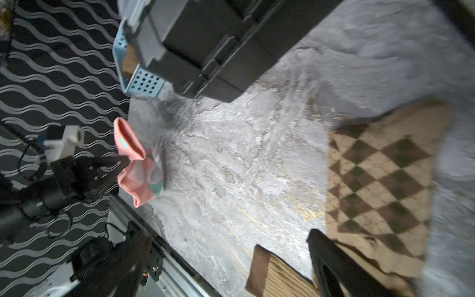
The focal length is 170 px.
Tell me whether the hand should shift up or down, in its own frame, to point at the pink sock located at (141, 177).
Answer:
Down
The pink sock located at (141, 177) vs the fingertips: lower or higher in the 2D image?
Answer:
Higher
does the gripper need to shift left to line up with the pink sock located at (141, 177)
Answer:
Yes
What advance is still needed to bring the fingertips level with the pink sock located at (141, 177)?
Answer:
About 22.8cm
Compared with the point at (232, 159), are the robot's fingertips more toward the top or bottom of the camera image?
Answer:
Bottom
